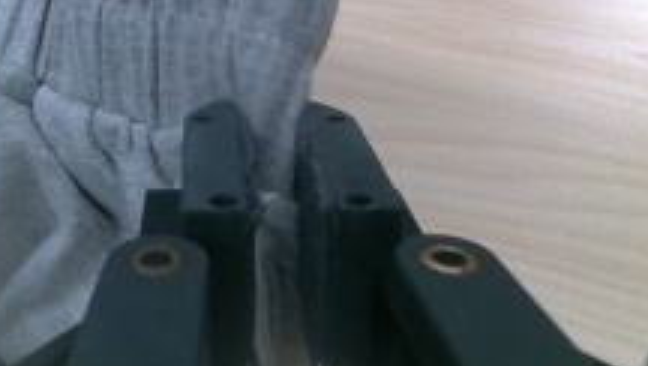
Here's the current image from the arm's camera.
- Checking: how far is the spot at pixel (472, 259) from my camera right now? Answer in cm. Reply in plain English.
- The estimated depth of the spot at pixel (472, 259) from the camera is 8.2cm.
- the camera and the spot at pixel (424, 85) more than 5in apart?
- Yes
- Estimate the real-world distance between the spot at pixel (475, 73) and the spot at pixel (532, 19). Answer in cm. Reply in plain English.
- The spot at pixel (475, 73) and the spot at pixel (532, 19) sit about 4.1cm from each other.
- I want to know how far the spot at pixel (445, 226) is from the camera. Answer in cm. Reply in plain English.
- The camera sees the spot at pixel (445, 226) at a depth of 25.0cm.
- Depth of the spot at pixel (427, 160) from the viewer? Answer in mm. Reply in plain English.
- The spot at pixel (427, 160) is at a depth of 265mm.
